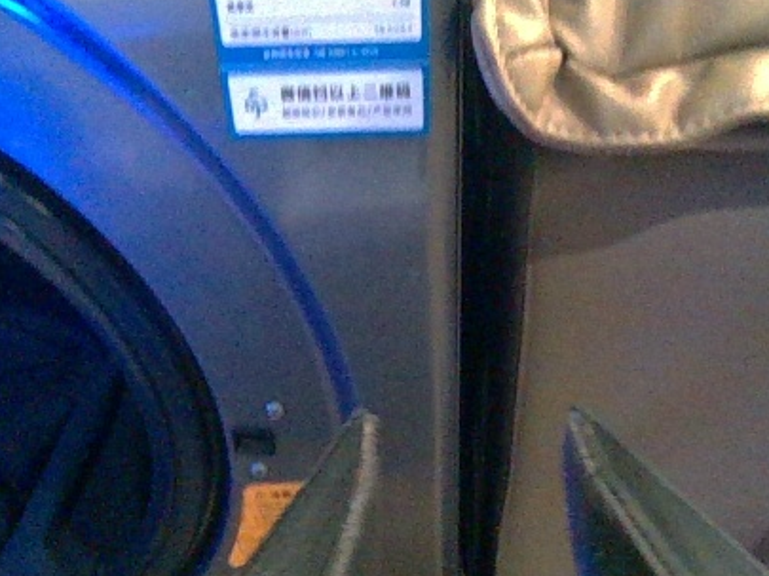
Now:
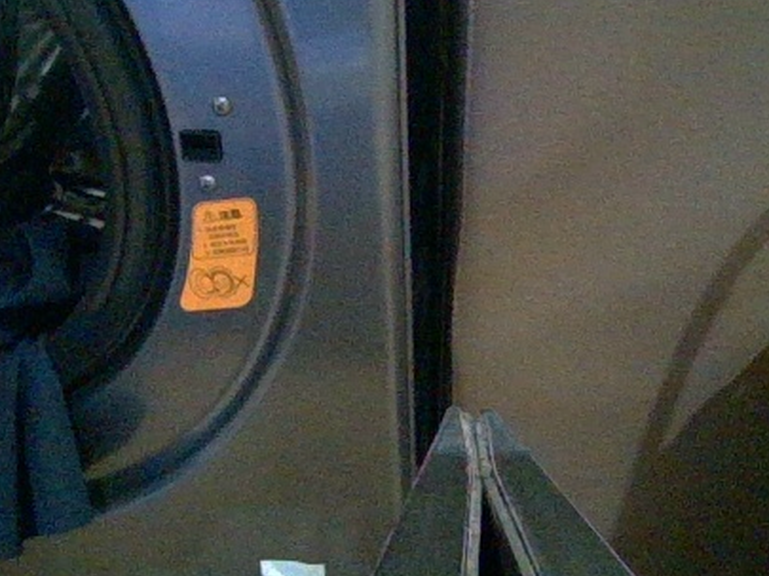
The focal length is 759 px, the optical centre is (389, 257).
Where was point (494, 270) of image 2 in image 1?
[545, 526]
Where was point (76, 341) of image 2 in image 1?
out of view
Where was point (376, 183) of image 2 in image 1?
[431, 477]
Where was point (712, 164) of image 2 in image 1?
out of view
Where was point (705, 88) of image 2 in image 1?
[767, 387]
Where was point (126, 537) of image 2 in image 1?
out of view
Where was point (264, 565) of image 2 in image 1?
out of view
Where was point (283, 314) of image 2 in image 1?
hidden
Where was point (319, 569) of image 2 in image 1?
out of view
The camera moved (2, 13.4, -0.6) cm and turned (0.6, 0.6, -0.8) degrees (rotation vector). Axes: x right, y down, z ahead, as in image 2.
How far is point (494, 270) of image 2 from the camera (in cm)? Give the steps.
Match in image 1: (545, 526)
Lens distortion: small
With the camera's turn undone = (545, 526) rotated by (-0.6, -0.6, 0.8) degrees = (533, 537)
Disparity in y = 537 − 270 = 267 px
Pixels from centre = 537 − 257 = 280 px
Depth = (focal length × move down − pixels from centre × move ahead) / disparity = (759 × 13.4 − 280 × (-0.6)) / 267 = (10170.6 − (-168)) / 267 = 10338.6 / 267 = 38.7 cm
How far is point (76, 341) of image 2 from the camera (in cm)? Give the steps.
Match in image 1: out of view, so can't triangulate
Estimated depth ≈ 41.5 cm
